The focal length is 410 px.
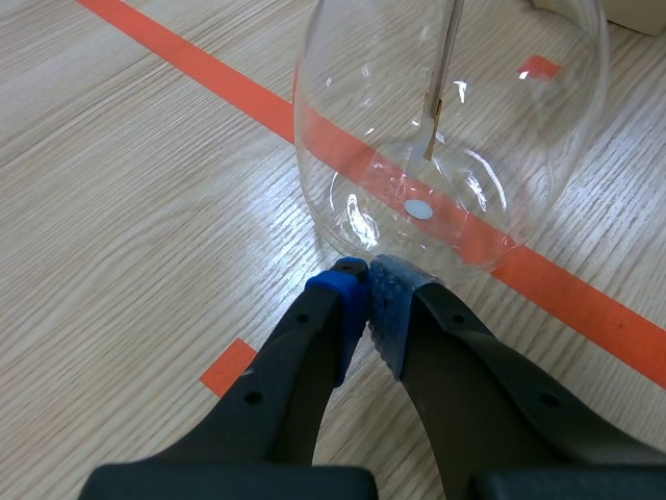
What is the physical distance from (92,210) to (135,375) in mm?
84

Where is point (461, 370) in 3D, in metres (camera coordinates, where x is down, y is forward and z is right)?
(0.028, 0.101, 0.031)

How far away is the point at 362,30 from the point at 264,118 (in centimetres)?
8.6

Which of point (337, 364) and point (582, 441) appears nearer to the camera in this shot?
point (582, 441)

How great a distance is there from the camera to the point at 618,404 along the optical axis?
0.426 ft

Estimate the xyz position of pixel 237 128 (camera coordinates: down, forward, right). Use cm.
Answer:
(-6.5, 20.4, -4.9)

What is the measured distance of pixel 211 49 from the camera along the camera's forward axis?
239 mm

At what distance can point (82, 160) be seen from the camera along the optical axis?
0.658 ft

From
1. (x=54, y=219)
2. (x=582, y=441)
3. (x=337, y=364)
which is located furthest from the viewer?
(x=54, y=219)

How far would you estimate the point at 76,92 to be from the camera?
0.227 meters

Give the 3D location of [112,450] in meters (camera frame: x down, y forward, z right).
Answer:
(0.064, 0.134, -0.074)

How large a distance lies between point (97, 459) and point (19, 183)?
14.2cm

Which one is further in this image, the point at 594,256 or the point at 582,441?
the point at 594,256

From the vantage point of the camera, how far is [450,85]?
210mm

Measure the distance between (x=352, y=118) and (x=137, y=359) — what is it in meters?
0.144

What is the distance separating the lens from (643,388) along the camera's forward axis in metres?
0.132

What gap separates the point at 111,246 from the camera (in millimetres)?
174

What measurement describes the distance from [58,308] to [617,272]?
0.711ft

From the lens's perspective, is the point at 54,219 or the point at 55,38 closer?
the point at 54,219

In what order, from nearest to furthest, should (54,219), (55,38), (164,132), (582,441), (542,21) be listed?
(582,441)
(54,219)
(164,132)
(542,21)
(55,38)

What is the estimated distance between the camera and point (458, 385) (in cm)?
10.4

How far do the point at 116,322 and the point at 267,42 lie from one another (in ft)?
0.584

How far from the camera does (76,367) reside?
0.149 metres
